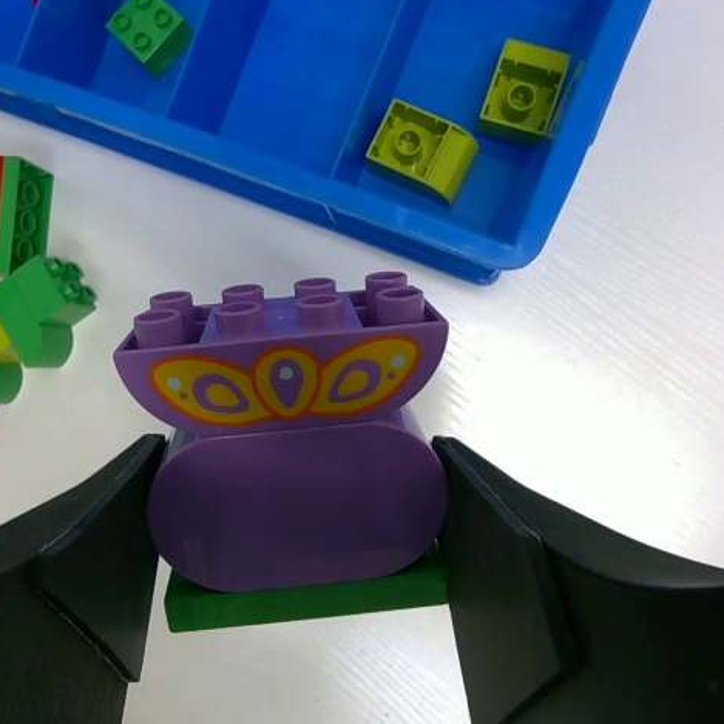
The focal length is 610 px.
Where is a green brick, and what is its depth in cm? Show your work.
Location: (196, 608)
Opposite edges: (165, 603), (443, 577)
Size in the image = √((443 − 165)² + (603 − 577)²) = 279 px
Physical size ≈ 6.0 cm
Depth = focal length × physical size / size in the image = 610 × 6.0 / 279 = 13.1 cm
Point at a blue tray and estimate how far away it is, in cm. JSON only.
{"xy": [267, 113], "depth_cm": 32.5}
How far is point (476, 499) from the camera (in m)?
0.107
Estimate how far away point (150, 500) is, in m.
0.120
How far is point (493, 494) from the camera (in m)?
0.102
